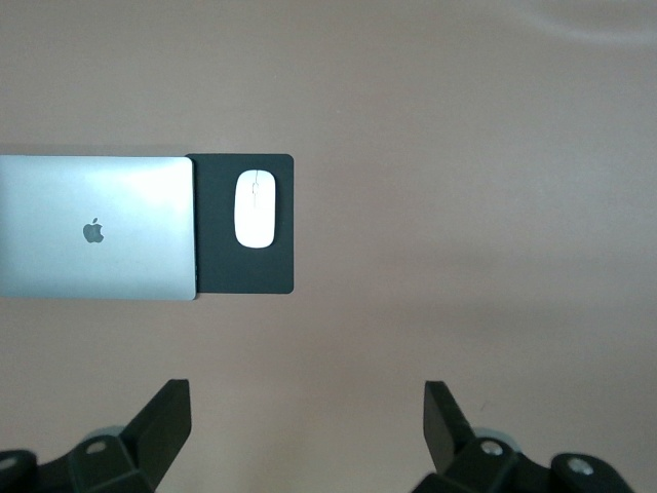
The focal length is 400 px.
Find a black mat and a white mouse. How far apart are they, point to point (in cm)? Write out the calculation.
Black mat: pixel (246, 272), depth ≈ 60.0 cm
White mouse: pixel (255, 209), depth ≈ 57.6 cm
Gap in the image plane ≈ 9.5 cm
Depth gap = 60.0 - 57.6 = 2.4 cm
Total distance = √(gap in the image plane² + depth gap²) = √(9.5² + 2.4²) = 9.8 cm
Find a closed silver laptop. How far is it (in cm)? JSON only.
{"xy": [98, 229], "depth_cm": 58.3}
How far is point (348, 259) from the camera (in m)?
0.598
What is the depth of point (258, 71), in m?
0.567
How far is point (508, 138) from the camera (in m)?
0.578
